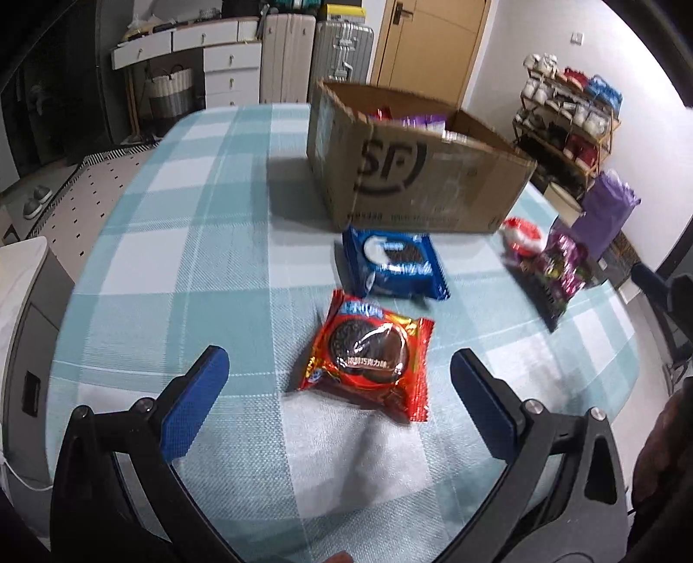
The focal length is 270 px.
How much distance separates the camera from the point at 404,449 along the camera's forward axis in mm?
130

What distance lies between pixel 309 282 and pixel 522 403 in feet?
0.54

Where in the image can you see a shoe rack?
(568, 121)

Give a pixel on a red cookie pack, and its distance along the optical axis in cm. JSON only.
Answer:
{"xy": [368, 347], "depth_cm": 14.0}

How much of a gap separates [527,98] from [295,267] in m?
1.89

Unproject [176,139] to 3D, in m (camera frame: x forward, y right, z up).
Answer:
(0.345, -0.274, 0.221)

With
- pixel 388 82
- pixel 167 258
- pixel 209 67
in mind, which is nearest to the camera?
pixel 167 258

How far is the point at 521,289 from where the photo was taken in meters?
0.23

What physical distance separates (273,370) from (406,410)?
0.08 m

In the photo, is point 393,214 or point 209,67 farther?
point 209,67

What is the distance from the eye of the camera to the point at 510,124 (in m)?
1.62

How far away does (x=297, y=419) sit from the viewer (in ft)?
0.45

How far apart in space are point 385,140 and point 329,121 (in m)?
0.06

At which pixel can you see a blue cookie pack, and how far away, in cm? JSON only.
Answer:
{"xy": [392, 264], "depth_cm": 18.5}

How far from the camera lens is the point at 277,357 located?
16.0cm

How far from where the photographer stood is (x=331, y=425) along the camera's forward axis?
13.6cm

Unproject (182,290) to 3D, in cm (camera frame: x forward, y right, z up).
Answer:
(17.8, -12.0, -1.4)

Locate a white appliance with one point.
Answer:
[22,303]

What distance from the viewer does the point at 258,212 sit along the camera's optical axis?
0.804ft

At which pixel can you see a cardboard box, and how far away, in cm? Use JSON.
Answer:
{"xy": [416, 178], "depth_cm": 20.3}

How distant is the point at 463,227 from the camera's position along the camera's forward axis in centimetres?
26.1

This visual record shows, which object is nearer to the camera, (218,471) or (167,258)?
(218,471)
